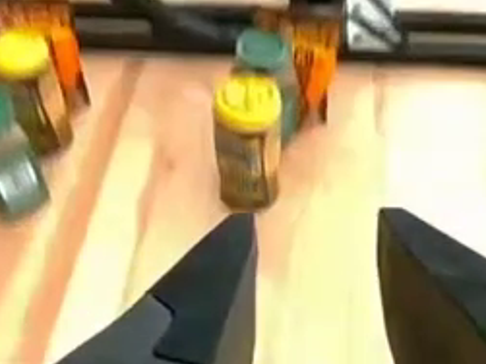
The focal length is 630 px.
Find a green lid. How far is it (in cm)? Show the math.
Pixel: (266, 53)
Edges: (237, 50), (291, 50)
Size in the image = 291 - 237 = 54 px
True size: about 4.2 cm
Depth = focal length * true size / size in the image = 630 * 4.2 / 54 = 49.0 cm
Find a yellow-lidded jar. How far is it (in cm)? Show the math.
Pixel: (248, 91)
Edges: (215, 142), (279, 142)
Size in the image = 279 - 215 = 64 px
True size: about 4.7 cm
Depth = focal length * true size / size in the image = 630 * 4.7 / 64 = 46.3 cm
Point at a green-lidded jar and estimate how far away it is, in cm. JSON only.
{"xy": [2, 157], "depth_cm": 46.6}
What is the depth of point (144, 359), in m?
0.06
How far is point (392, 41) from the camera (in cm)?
63.5
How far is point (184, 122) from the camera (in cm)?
58.9
